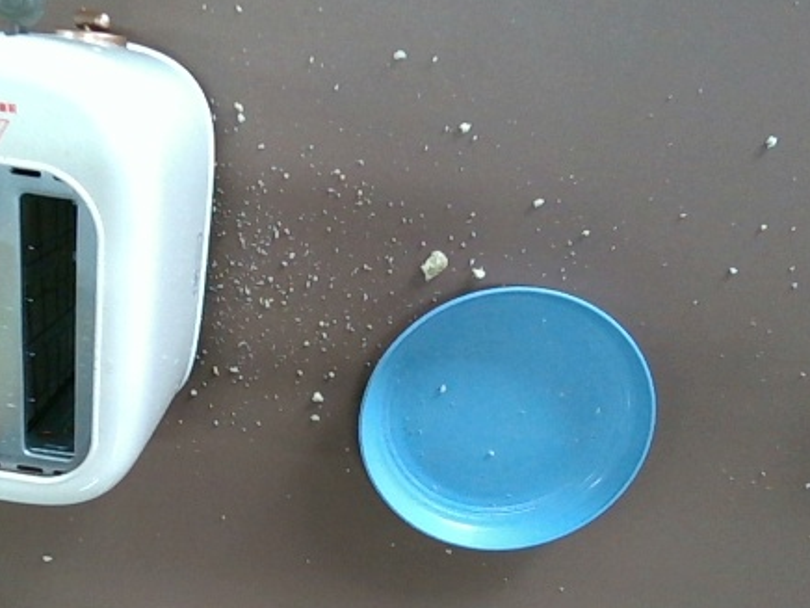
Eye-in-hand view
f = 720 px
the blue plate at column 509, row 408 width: 19.6 centimeters
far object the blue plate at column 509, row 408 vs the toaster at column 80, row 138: the blue plate
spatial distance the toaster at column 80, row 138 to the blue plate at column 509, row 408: 33.6 centimeters
